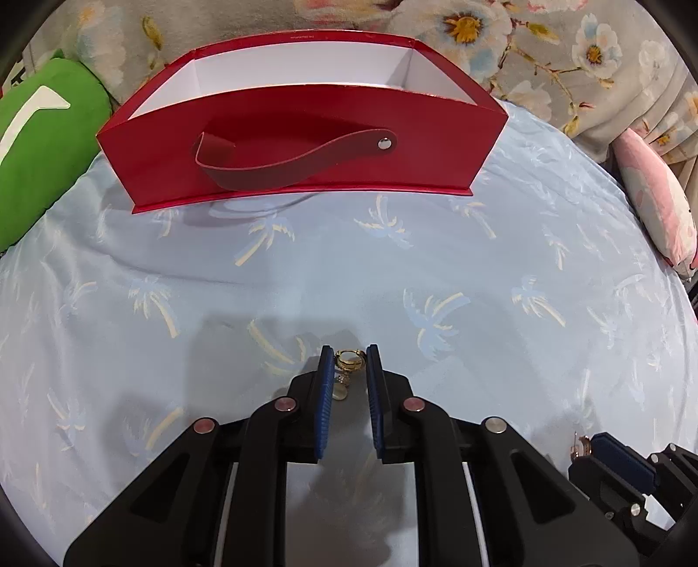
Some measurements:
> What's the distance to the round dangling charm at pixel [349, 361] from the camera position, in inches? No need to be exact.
5 inches.
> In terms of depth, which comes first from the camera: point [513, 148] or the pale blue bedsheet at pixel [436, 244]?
The pale blue bedsheet at pixel [436, 244].
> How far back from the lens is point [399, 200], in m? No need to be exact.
0.21 metres.
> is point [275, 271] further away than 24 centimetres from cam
No.
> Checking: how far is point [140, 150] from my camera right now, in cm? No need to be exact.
14 centimetres.
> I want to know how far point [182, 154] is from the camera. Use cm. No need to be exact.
15 centimetres.
